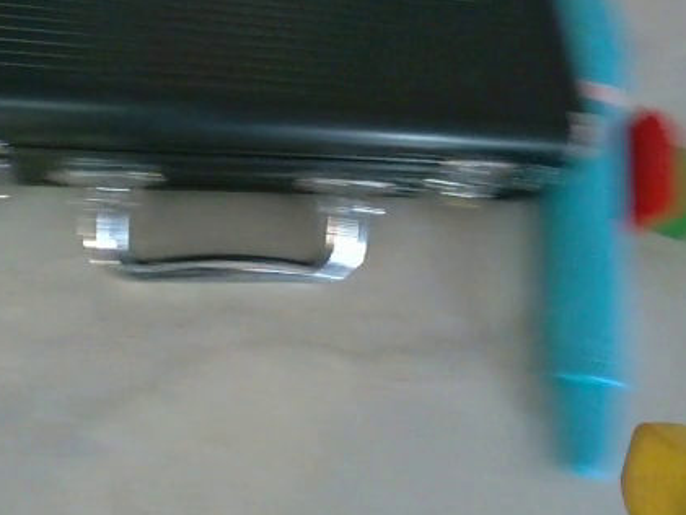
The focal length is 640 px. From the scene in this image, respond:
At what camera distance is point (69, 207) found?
10.10 inches

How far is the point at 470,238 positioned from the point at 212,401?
14.0 centimetres

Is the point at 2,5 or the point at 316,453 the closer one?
the point at 2,5

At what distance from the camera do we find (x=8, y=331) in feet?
0.769

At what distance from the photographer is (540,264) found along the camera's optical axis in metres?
0.310

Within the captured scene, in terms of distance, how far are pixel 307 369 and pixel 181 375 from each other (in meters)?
0.050

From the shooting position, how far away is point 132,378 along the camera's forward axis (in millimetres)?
242

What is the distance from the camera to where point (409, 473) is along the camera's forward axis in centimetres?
26.0

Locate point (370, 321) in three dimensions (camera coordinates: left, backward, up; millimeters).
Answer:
(-11, -277, -27)

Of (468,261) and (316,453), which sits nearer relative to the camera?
(316,453)

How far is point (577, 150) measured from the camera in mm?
264

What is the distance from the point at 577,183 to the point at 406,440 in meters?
0.137

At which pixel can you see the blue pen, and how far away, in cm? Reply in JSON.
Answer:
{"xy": [590, 251], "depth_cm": 28.3}

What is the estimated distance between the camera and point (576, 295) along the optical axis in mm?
278

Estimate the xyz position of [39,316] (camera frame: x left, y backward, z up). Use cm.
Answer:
(11.7, -24.0, -2.3)

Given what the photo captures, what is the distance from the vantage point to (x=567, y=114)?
26.2 cm

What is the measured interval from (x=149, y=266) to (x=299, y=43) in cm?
10.5

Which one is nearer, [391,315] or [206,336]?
[206,336]
